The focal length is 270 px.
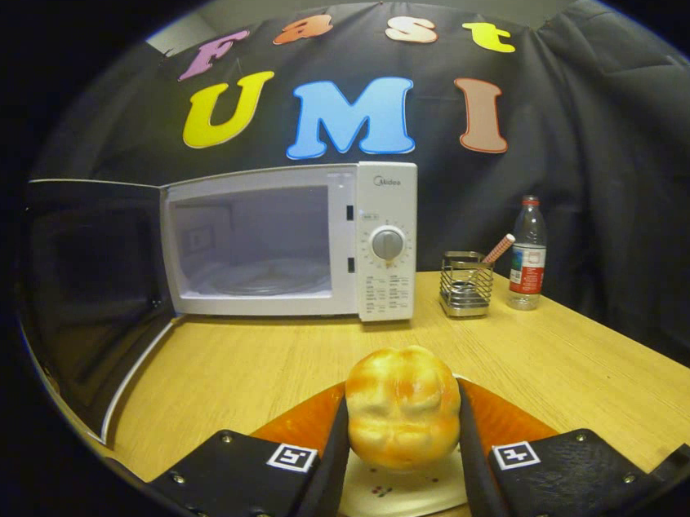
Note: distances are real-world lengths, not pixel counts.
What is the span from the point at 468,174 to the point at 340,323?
545mm

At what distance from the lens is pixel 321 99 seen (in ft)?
2.097

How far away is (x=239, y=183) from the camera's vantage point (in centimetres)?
35.7

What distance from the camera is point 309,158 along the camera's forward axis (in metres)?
0.670

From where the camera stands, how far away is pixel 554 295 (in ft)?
1.881

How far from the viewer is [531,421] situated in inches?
2.67

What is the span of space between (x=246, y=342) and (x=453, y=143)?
2.288 ft

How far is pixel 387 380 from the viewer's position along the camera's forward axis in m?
0.110

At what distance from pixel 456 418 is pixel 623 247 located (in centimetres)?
68.2

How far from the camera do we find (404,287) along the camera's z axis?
1.174ft

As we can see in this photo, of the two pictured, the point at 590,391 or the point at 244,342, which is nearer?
the point at 590,391

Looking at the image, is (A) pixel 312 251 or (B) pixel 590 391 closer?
(B) pixel 590 391

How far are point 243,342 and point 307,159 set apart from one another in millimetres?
544

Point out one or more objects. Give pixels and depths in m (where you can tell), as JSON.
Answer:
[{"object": "clear water bottle", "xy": [527, 256]}, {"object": "wooden table", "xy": [571, 366], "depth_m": 0.200}, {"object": "white microwave", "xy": [387, 244], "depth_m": 0.336}, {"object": "golden bread roll", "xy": [403, 407], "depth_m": 0.096}, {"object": "white plate", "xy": [399, 497]}, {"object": "metal wire holder", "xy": [466, 283]}]

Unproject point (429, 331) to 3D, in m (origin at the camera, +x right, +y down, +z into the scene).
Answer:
(0.114, 0.116, 0.343)

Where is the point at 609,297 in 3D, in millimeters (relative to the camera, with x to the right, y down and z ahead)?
(646, 98, 412)

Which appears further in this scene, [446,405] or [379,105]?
[379,105]

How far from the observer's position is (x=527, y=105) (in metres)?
0.544
